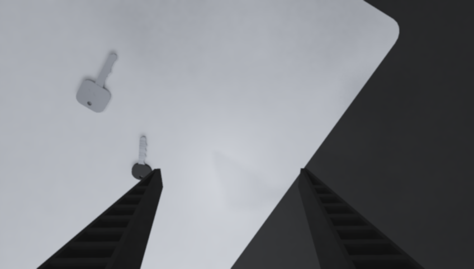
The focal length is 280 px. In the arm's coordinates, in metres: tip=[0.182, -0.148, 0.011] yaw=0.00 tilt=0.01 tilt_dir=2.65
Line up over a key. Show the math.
Key: pixel (141, 165)
Spot straight below the gripper: (231, 128)
Offset right in the picture ~ -0.090 m
Offset up in the picture ~ -0.040 m
Picture right, in the arm's axes = (cos(yaw), sin(yaw)) = (cos(0.00), sin(0.00)) = (1.000, 0.000)
Picture up, in the arm's axes = (-sin(yaw), cos(yaw)) = (0.000, 1.000)
Move = offset right * picture right + offset up * picture up = -0.090 * (1.000, 0.000) + (-0.040) * (0.000, 1.000) = (-0.090, -0.040) m
New position = tip + move = (0.182, -0.148) + (-0.090, -0.040) = (0.092, -0.188) m
Distance to move = sqrt((-0.090)**2 + (-0.040)**2) = 0.098 m
Already lined up (within 0.02 m)? 0.098 >= 0.02, so no
